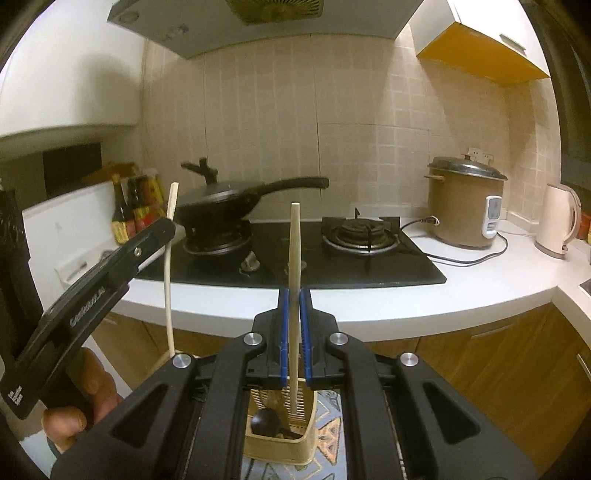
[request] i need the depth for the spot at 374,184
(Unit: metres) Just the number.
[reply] 0.818
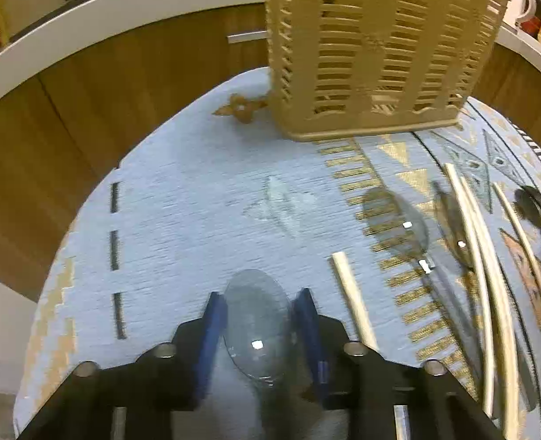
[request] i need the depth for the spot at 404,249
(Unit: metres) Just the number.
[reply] 0.140
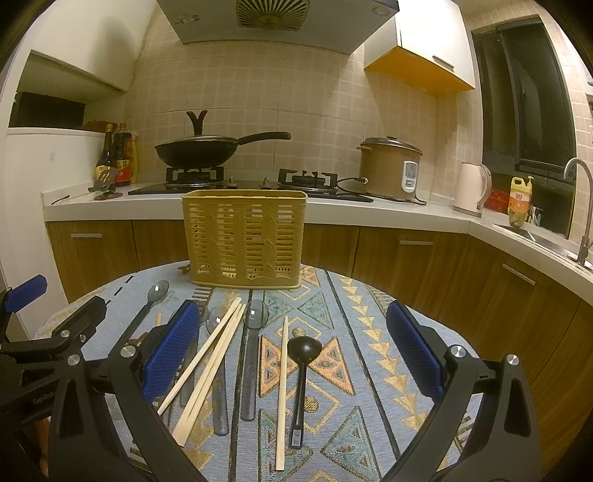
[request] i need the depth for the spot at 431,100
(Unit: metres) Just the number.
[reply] 1.035
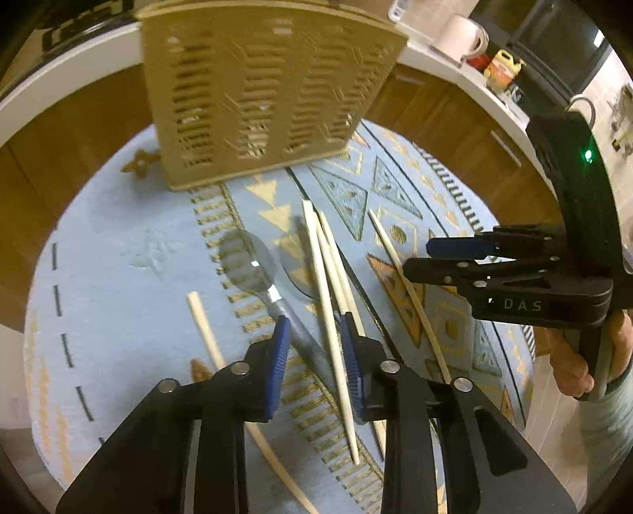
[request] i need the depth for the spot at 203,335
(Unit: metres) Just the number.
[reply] 0.137
